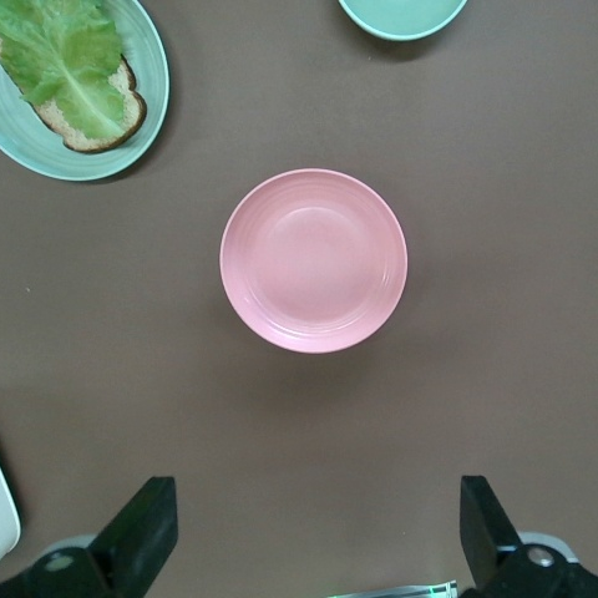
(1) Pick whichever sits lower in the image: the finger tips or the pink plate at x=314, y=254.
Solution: the finger tips
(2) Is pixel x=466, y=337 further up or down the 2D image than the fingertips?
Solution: up
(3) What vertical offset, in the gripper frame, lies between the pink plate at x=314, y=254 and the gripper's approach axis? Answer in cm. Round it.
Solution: 8 up
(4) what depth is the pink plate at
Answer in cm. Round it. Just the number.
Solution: 53
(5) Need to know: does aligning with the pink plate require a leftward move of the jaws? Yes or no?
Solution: yes
